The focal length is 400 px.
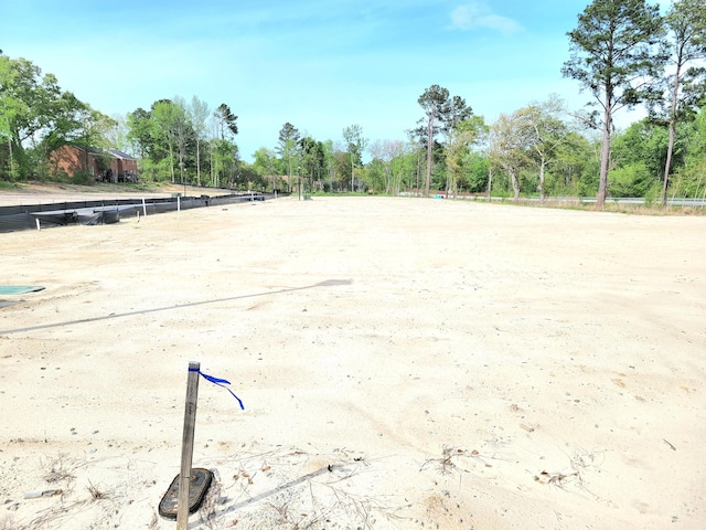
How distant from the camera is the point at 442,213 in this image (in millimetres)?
24391

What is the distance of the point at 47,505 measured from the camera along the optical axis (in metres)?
2.05

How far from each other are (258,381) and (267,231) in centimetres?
1159

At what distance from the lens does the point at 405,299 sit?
6.03m

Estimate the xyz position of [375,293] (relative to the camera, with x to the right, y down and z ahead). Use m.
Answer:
(0.36, 0.45, 6.38)

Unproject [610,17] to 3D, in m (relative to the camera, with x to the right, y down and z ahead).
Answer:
(17.02, -16.36, 26.17)

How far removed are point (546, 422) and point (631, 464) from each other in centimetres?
54

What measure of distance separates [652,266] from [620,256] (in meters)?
1.23

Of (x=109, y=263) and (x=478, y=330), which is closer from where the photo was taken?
(x=478, y=330)

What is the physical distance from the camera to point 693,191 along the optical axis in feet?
115

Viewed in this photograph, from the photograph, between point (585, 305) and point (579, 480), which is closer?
point (579, 480)

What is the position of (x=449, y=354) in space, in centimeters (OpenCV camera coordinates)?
(99, 92, 405)

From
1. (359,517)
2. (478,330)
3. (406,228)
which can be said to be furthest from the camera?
(406,228)

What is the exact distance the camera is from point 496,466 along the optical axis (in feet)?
7.98

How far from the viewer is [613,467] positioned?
2.45 m

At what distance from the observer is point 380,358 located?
3.99 metres

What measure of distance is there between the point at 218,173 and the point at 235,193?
20.2 metres

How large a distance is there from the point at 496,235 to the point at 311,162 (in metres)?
63.0

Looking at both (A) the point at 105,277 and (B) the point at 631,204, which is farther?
(B) the point at 631,204

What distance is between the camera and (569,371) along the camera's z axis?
369 cm

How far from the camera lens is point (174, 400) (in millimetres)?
3148

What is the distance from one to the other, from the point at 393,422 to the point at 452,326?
2201mm

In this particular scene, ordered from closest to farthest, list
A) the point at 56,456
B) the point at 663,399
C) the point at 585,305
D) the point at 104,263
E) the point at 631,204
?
1. the point at 56,456
2. the point at 663,399
3. the point at 585,305
4. the point at 104,263
5. the point at 631,204
